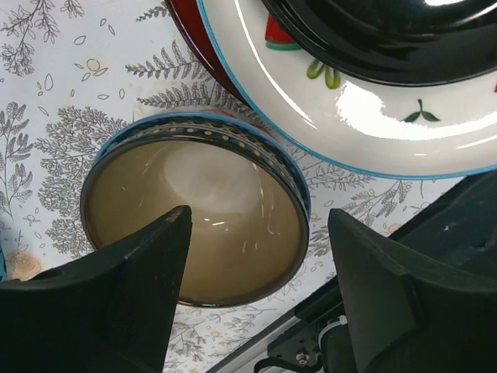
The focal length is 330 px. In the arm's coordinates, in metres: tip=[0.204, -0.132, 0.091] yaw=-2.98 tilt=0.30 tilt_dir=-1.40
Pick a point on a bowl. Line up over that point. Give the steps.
Bowl: pixel (213, 162)
Going straight down, the gripper lands at: (260, 136)
Error right in the picture ≈ -0.029 m
Error up in the picture ≈ -0.007 m
Picture right, in the arm's axes = (cos(yaw), sin(yaw)) = (cos(-2.98), sin(-2.98)) = (-0.987, -0.161)
Picture up, in the arm's axes = (-sin(yaw), cos(yaw)) = (0.161, -0.987)
Move = error right · picture right + error up · picture up = -0.029 · (-0.987, -0.161) + (-0.007) · (0.161, -0.987) = (0.027, 0.012) m
Target = tip + move = (0.204, -0.132) + (0.027, 0.012) = (0.231, -0.120) m
Length of the move = √(0.027² + 0.012²) = 0.030 m
Lined up already (within 0.02 m)? 0.030 ≥ 0.02, so no
